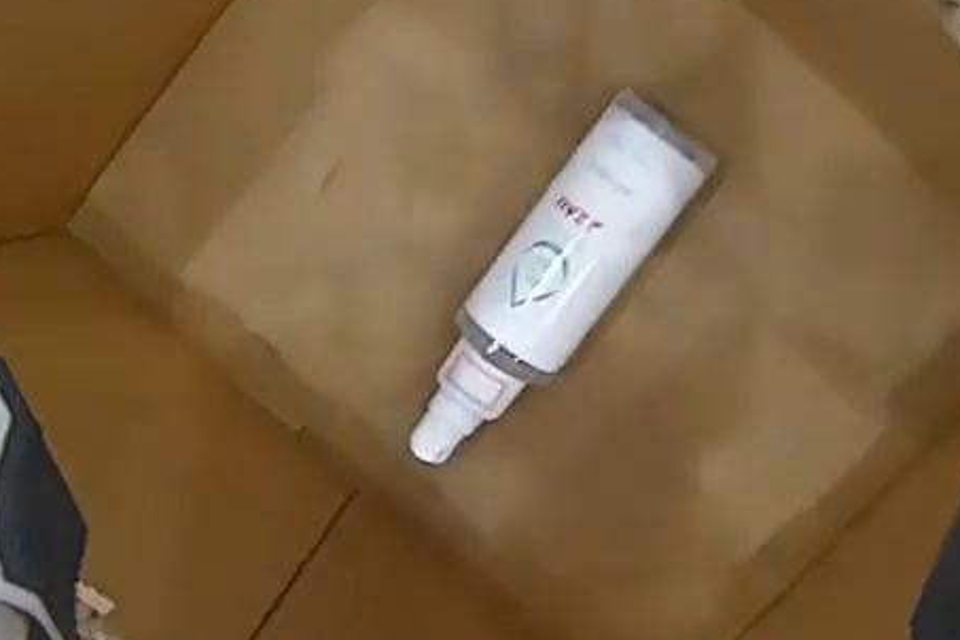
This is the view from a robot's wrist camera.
The span of the bottle from edge to edge is 3.7 centimeters.
Physically, the bottle is about 14.0 centimeters in length.
From the lens, the bottle is about 32.1 centimeters away.
